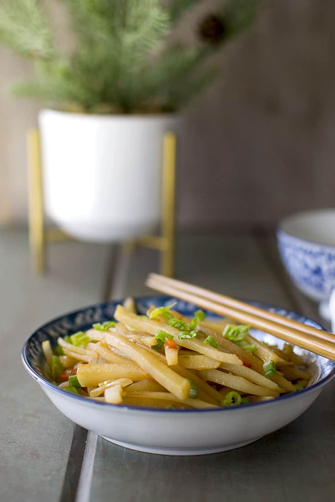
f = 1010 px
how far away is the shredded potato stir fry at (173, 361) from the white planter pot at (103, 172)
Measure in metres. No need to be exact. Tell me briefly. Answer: 0.30 metres
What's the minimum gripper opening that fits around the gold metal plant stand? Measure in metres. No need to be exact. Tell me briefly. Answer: Around 0.13 metres across.
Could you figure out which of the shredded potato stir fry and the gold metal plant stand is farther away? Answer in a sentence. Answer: The more distant is the gold metal plant stand.
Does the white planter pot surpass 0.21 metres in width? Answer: Nope.
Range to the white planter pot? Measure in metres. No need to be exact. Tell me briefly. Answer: Maybe 0.84 metres.
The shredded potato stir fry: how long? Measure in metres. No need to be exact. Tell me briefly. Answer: About 0.16 metres.
